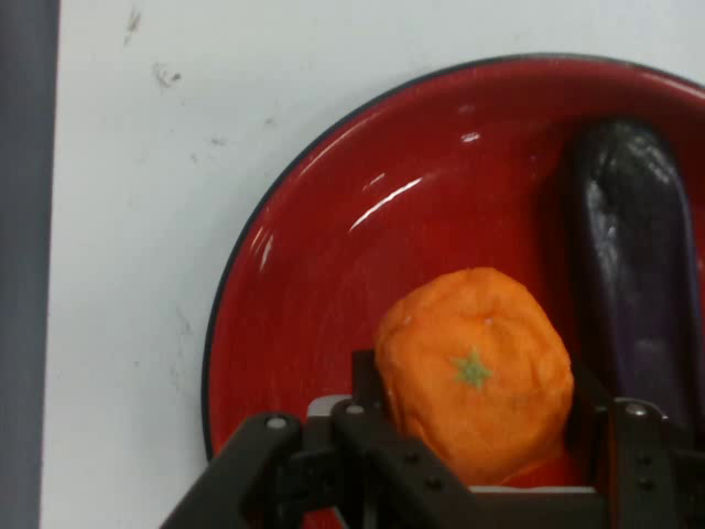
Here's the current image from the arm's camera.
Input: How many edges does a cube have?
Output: A cube has 12 edges.
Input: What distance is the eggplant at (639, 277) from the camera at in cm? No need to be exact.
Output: The eggplant at (639, 277) sits about 24 cm away.
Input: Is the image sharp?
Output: It is a little soft and grainy, but the main objects are clear.
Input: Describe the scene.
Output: A black gripper is around a round orange object with a small green star-shaped mark on top, over a shiny red dish with a dark rim. A dark purple eggplant lies in the dish to the right. The dish sits on a white surface with a few dark smudges, and there is a grey strip along the left edge.
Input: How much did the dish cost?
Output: I can't tell its price from a photo.
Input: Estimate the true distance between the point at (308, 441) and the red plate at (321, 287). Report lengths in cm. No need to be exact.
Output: My estimate is 15 cm.
